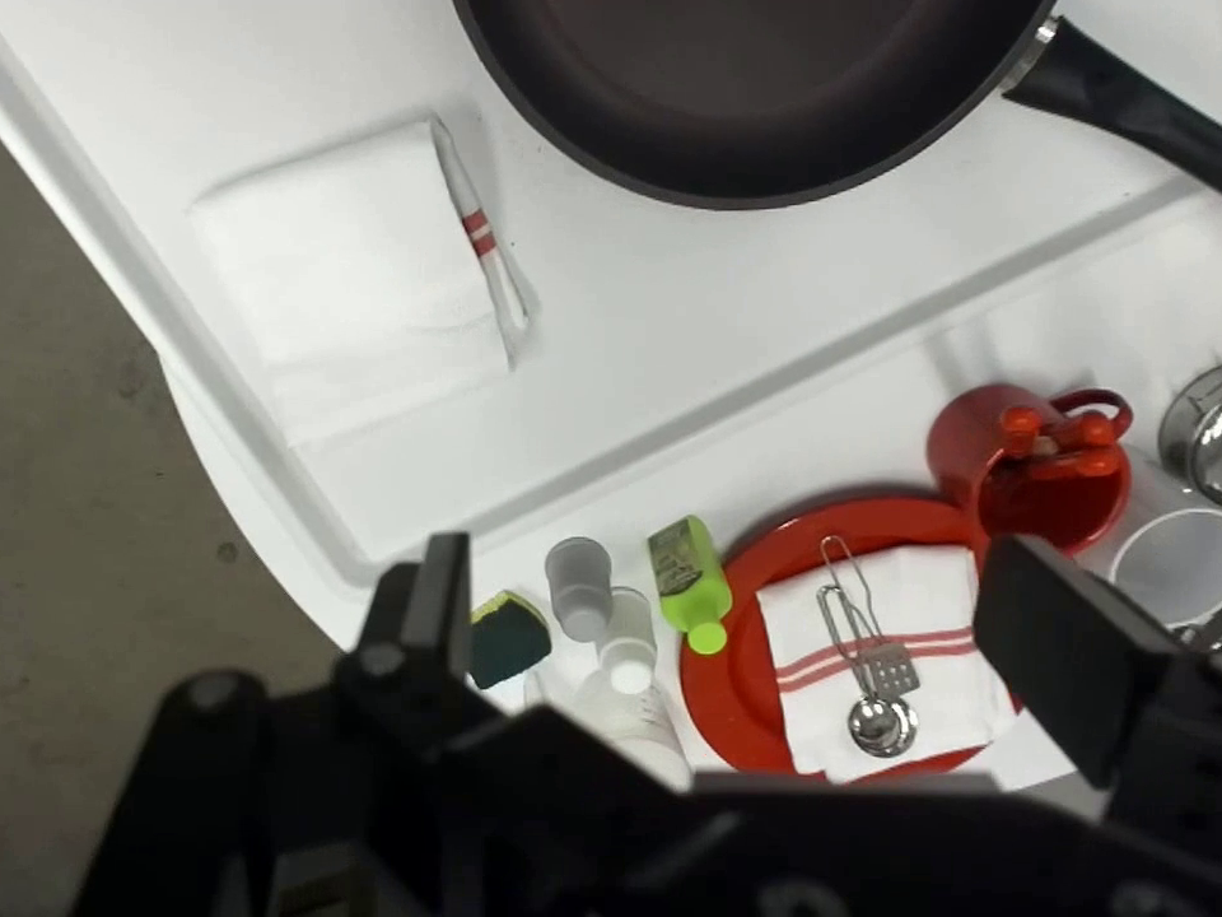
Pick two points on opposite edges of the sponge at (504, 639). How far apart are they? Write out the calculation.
True size ≈ 5.7 cm
Opposite edges: (486, 603), (521, 673)
Size in the image = √((521 − 486)² + (673 − 603)²) = 78 px
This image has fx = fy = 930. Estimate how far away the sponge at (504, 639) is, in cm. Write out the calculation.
Distance = focal length × true size / size in the image = 930 × 5.7 / 78 = 68.0 cm
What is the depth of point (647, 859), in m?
0.079
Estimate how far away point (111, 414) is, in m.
1.328
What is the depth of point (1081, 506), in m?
0.521
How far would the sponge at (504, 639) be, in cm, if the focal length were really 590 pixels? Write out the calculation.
Distance = focal length × true size / size in the image = 590 × 5.7 / 78 = 43.1 cm
